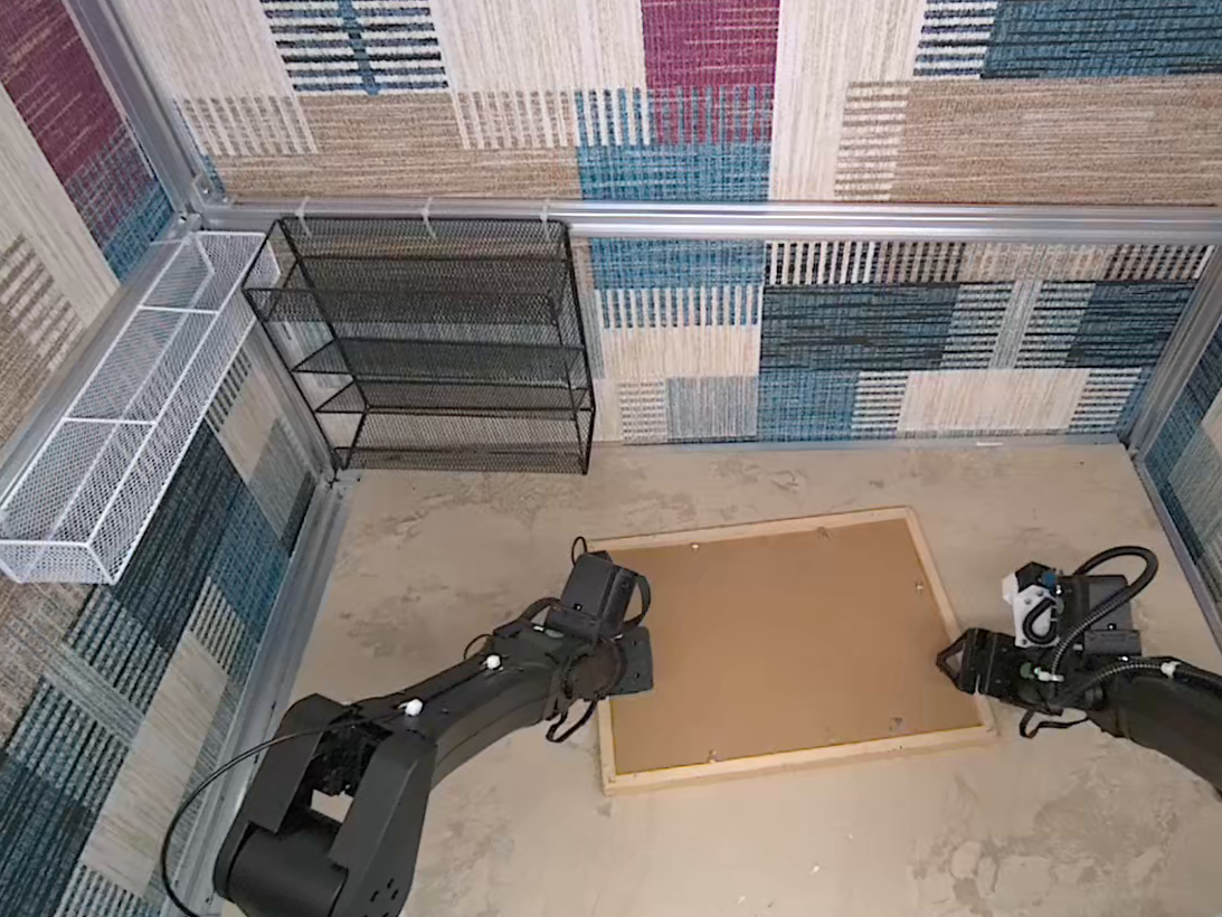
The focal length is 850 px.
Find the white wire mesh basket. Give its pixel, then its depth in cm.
(181, 339), 87.3 cm
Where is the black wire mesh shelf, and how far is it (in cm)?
(413, 343), 112.4 cm
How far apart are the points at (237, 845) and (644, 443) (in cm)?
86.5
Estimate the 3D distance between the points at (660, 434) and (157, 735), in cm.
72.5
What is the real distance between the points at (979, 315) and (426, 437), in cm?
79.5
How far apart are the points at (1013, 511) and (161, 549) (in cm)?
102.9
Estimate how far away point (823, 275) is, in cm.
106.6
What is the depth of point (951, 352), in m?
1.167
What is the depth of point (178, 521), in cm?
92.5
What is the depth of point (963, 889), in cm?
84.8
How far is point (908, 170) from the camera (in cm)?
95.9
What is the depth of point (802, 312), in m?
1.111
